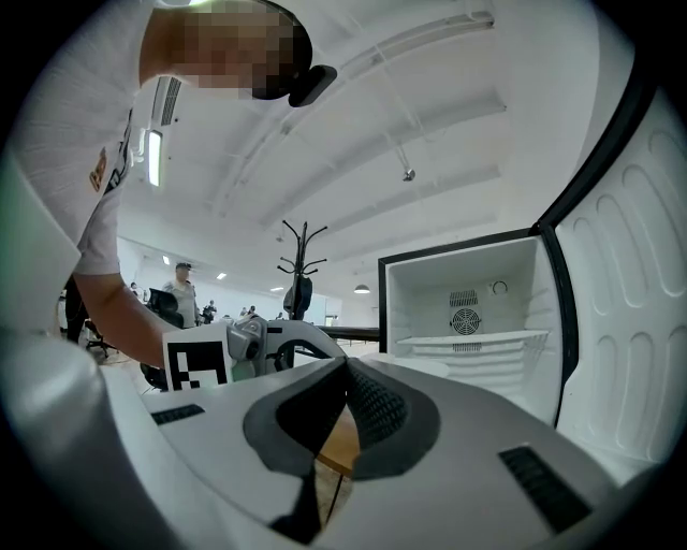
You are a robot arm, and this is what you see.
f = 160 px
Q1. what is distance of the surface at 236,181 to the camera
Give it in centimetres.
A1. Estimated at 271.0 cm.

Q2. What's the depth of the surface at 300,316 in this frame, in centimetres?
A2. Estimated at 105.8 cm.

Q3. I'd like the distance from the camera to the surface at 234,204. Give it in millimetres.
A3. It's 3358 mm away.

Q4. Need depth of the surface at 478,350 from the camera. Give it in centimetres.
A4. Its depth is about 41.5 cm.

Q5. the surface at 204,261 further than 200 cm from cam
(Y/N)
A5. Y

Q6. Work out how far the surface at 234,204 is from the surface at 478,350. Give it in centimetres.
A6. Around 472.6 cm, point to point.

